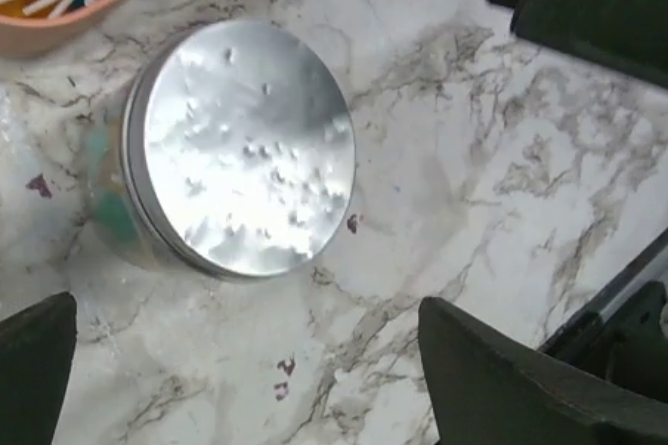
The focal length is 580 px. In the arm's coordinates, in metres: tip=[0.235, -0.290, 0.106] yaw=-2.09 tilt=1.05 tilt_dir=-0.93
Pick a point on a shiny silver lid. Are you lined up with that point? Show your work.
Shiny silver lid: at (238, 150)
Where the gripper would land if lowered straight down: (116, 295)
Gap right in the image ≈ 0.014 m
Gap up in the image ≈ 0.048 m
Image right, in the arm's axes = (cos(yaw), sin(yaw)) = (cos(-2.09), sin(-2.09)) = (-0.496, -0.868)
Image up, in the arm's axes = (-sin(yaw), cos(yaw)) = (0.868, -0.496)
Move = gap right × image right + gap up × image up = 0.014 × (-0.496, -0.868) + 0.048 × (0.868, -0.496) = (0.035, -0.036) m
New position = tip + move = (0.235, -0.290) + (0.035, -0.036) = (0.270, -0.326) m
Length of the move = √(0.035² + (-0.036)²) = 0.050 m
Lined up (within 0.02 m)? 0.050 ≥ 0.02, so no
